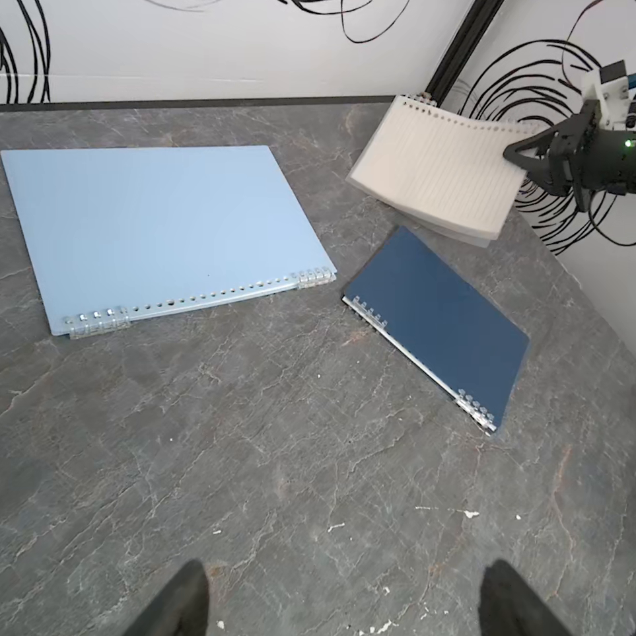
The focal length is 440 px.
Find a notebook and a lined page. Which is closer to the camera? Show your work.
Notebook: pixel (156, 232), depth ≈ 41.4 cm
Lined page: pixel (434, 166), depth ≈ 59.0 cm
Compare the depths: 41.4 < 59.0
Answer: notebook
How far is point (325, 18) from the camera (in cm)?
58.6
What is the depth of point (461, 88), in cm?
80.6
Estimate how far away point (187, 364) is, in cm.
36.6
